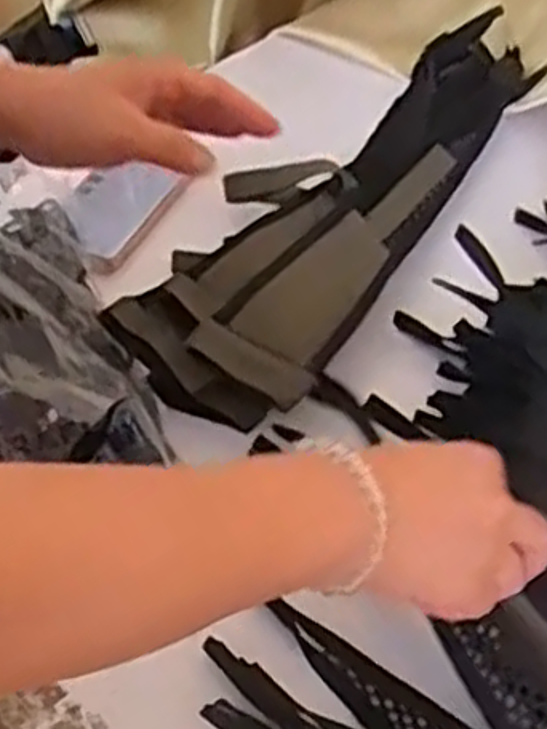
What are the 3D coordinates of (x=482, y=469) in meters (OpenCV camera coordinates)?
(0.094, 0.048, 0.458)

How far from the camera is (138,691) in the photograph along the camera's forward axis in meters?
0.51

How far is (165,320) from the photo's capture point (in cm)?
65.6

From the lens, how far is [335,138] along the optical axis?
2.836ft

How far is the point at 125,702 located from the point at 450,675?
0.556ft

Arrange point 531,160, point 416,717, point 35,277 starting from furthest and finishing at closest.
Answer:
1. point 531,160
2. point 35,277
3. point 416,717

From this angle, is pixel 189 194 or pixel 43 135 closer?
pixel 43 135

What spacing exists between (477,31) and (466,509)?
0.61m

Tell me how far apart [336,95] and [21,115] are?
15.46 inches

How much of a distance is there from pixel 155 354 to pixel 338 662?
23.5 cm

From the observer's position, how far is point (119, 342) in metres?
0.65

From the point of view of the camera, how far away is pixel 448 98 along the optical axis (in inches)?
34.50

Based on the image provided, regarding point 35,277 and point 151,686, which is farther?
point 35,277

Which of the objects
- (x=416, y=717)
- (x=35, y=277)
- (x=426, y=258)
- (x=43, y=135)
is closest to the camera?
(x=416, y=717)

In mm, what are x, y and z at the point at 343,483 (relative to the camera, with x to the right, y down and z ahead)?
(27, 47, 397)

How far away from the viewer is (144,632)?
338mm

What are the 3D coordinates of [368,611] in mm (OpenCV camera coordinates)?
(51, 131, 525)

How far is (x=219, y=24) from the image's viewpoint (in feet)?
3.62

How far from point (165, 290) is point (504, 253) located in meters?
0.27

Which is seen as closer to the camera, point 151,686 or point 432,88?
point 151,686

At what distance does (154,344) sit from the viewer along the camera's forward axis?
0.65 meters

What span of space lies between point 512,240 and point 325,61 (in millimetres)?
285

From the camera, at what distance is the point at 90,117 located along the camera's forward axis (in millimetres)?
604
